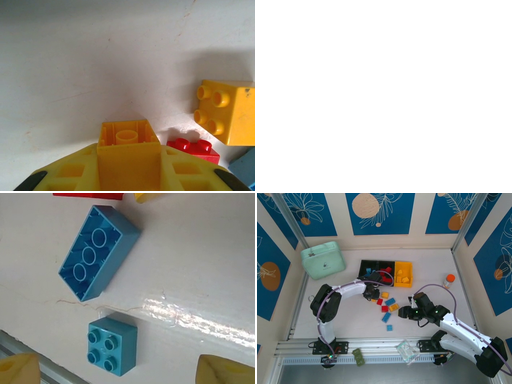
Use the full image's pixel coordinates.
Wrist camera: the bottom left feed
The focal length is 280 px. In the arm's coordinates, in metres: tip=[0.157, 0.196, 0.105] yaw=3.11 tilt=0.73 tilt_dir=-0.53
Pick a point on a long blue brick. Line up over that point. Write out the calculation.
Long blue brick: pixel (100, 251)
Spot straight below the gripper: (217, 305)
Offset right in the picture ≈ -0.076 m
Offset up in the picture ≈ 0.029 m
Picture right, in the arm's axes = (cos(yaw), sin(yaw)) = (cos(3.11), sin(3.11)) = (-1.000, 0.032)
Picture up, in the arm's axes = (-sin(yaw), cos(yaw)) = (-0.032, -1.000)
Move = offset right × picture right + offset up × picture up = -0.076 × (-1.000, 0.032) + 0.029 × (-0.032, -1.000) = (0.075, -0.031) m
New position = tip + move = (0.157, 0.196) + (0.075, -0.031) = (0.232, 0.165) m
Length of the move = √(0.075² + (-0.031)²) = 0.081 m
Lined up before the move (within 0.02 m)? 0.081 ≥ 0.02, so no
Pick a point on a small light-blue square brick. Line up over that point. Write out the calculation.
Small light-blue square brick: pixel (113, 344)
Spot straight below the gripper: (217, 305)
Offset right in the picture ≈ -0.063 m
Offset up in the picture ≈ -0.034 m
Picture right, in the arm's axes = (cos(yaw), sin(yaw)) = (cos(3.11), sin(3.11)) = (-1.000, 0.032)
Picture up, in the arm's axes = (-sin(yaw), cos(yaw)) = (-0.032, -1.000)
Move = offset right × picture right + offset up × picture up = -0.063 × (-1.000, 0.032) + (-0.034) × (-0.032, -1.000) = (0.064, 0.032) m
New position = tip + move = (0.157, 0.196) + (0.064, 0.032) = (0.221, 0.228) m
Length of the move = √(0.064² + 0.032²) = 0.072 m
Lined up before the move (within 0.02 m)? 0.072 ≥ 0.02, so no
